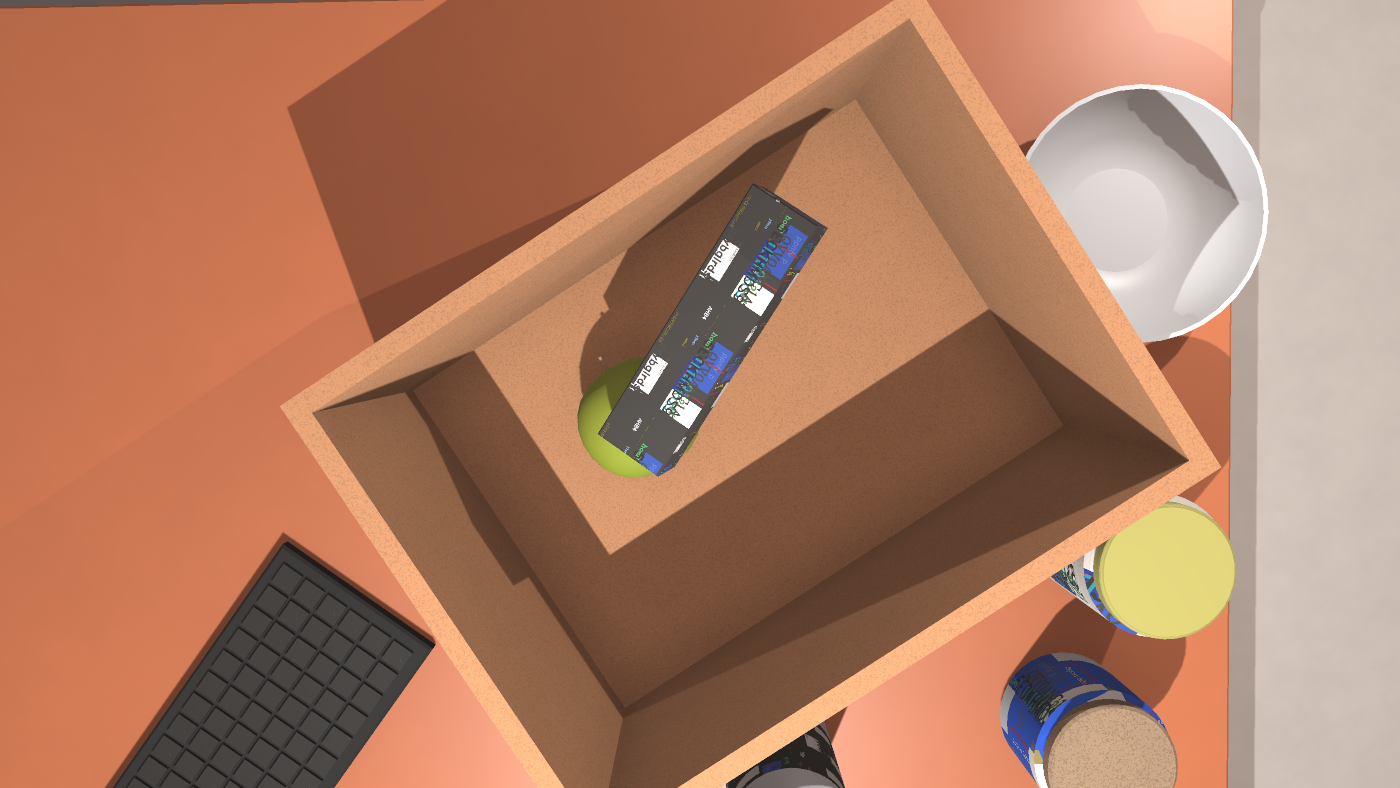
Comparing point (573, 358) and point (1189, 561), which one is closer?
point (1189, 561)

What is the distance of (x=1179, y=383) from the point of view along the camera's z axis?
84.0 cm

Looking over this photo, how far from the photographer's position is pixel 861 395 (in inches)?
32.99

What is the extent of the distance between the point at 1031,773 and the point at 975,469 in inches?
8.20

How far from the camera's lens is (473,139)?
32.73 inches

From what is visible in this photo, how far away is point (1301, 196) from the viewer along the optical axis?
68.80 inches

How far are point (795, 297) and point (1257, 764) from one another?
139.6cm

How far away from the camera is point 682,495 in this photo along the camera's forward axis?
842 millimetres

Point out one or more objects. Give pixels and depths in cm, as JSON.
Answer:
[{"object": "box", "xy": [712, 329], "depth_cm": 69.5}]

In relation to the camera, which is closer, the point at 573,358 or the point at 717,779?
the point at 717,779

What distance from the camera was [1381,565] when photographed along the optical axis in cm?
177.9

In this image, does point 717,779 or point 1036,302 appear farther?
point 1036,302

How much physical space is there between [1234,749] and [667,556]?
4.394 feet

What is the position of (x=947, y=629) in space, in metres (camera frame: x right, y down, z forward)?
(0.132, 0.126, 0.628)

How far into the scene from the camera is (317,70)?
0.83 meters

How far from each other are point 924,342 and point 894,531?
0.450 ft

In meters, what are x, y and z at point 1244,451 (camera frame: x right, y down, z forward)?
(0.820, 0.087, 1.770)

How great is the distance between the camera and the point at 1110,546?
70.3 cm
